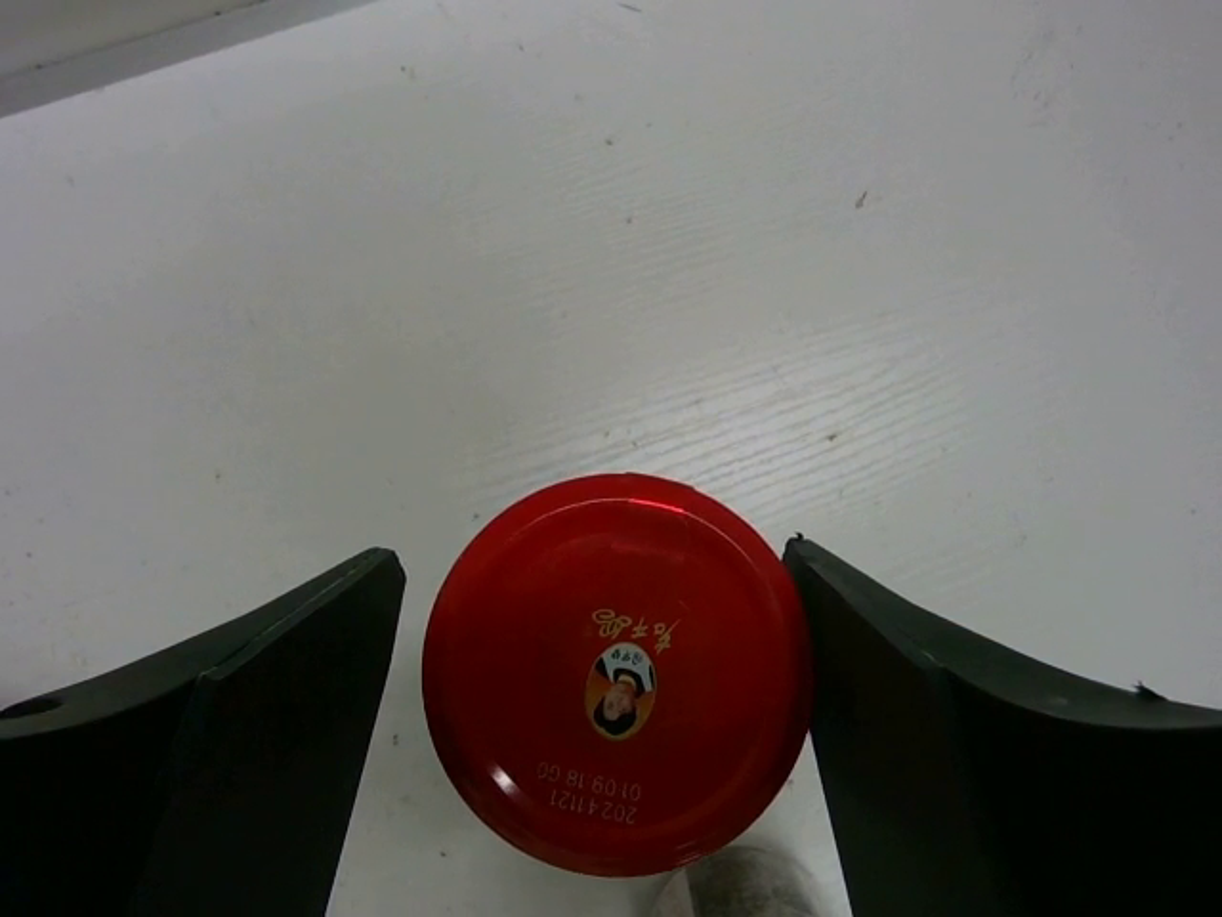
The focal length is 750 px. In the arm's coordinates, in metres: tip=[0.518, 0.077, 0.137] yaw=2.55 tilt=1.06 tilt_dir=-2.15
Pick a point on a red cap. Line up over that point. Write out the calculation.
Red cap: at (615, 667)
Where the gripper would land: (589, 562)
Gap right in the picture ≈ 0.006 m
Gap up in the picture ≈ -0.019 m
Picture right, in the arm's axes = (cos(yaw), sin(yaw)) = (cos(2.55), sin(2.55)) = (-0.830, 0.558)
Picture up, in the arm's axes = (-sin(yaw), cos(yaw)) = (-0.558, -0.830)
Move = gap right × picture right + gap up × picture up = 0.006 × (-0.830, 0.558) + (-0.019) × (-0.558, -0.830) = (0.006, 0.019) m
Goal = tip + move = (0.518, 0.077) + (0.006, 0.019) = (0.524, 0.096) m
Length of the move = √(0.006² + 0.019²) = 0.01992 m
Lined up already (within 0.02 m)? 0.01992 < 0.02, so yes
